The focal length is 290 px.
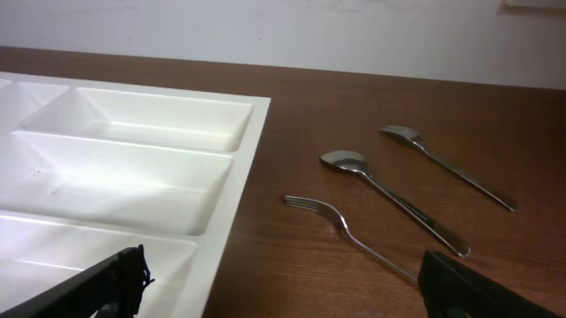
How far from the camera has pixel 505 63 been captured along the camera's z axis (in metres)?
0.545

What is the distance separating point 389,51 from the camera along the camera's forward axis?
555 millimetres

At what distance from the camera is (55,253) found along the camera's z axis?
240 mm

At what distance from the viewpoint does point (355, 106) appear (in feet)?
1.577

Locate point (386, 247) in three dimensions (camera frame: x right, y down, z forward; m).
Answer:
(0.102, 0.086, 0.273)

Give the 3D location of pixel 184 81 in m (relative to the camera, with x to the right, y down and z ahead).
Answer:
(-0.176, -0.140, 0.525)

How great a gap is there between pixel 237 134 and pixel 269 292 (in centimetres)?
21.6

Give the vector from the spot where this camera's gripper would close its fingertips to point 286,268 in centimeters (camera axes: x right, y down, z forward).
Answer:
(0.5, 6.3, 16.0)

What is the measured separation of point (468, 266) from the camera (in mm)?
261

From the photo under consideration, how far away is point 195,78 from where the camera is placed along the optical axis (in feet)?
1.761

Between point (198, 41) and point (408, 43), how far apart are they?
0.409m

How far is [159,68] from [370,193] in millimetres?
469

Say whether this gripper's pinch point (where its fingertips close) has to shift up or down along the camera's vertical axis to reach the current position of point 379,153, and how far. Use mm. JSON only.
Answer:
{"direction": "up", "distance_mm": 41}

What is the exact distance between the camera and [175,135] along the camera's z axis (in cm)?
39.2

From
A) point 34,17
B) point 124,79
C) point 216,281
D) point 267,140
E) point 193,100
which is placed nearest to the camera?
point 216,281

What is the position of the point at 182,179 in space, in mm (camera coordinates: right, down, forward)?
(-109, 24, 318)

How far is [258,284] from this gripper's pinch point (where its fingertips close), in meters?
0.165

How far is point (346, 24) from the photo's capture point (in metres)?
0.532

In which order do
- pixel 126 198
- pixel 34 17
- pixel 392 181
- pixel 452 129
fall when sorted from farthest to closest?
pixel 34 17
pixel 452 129
pixel 392 181
pixel 126 198

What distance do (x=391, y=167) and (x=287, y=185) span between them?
137mm

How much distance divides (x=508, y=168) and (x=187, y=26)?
1.899ft

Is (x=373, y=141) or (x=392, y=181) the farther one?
(x=373, y=141)

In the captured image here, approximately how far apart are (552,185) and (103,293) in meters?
0.469

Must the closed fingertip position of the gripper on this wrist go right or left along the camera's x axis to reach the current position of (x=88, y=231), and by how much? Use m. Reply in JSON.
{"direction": "left", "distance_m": 0.150}

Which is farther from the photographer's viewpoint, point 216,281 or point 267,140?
point 267,140

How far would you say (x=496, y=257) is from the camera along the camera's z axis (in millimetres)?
269
